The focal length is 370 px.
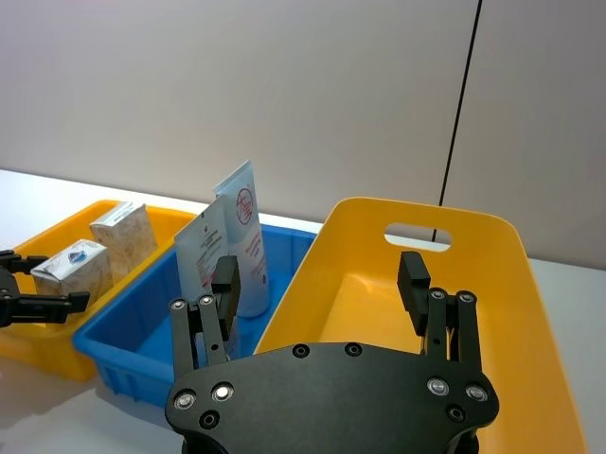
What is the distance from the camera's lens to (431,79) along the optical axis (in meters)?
0.458

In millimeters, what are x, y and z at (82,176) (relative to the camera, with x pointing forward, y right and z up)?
(766, -461, 101)

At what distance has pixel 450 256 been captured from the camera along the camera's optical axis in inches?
16.19

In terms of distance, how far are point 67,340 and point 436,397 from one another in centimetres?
33.3

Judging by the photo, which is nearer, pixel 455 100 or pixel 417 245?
pixel 455 100

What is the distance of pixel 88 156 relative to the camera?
73.1 centimetres

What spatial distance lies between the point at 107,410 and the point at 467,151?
50.3cm

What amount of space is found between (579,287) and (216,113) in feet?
1.875

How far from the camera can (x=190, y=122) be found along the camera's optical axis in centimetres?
61.8

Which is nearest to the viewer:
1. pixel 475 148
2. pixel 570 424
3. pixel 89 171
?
pixel 570 424

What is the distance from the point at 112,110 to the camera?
25.74 inches

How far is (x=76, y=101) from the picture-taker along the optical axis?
669 mm

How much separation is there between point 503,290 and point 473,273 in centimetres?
5.0

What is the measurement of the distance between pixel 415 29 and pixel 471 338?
411 millimetres

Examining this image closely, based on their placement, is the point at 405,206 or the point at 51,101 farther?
the point at 51,101

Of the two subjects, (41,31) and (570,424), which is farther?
(41,31)

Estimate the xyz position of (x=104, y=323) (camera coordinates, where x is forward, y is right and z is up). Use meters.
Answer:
(0.341, -0.185, -0.091)

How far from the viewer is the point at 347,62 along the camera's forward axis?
1.580ft

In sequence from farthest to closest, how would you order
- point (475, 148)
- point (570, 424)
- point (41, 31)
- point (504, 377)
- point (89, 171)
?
point (89, 171), point (41, 31), point (475, 148), point (504, 377), point (570, 424)

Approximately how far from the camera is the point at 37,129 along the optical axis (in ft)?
2.415

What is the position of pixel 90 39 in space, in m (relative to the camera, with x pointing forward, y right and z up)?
(0.593, -0.345, 0.300)

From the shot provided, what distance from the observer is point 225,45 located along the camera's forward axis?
52.7 centimetres

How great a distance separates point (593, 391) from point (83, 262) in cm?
50.8
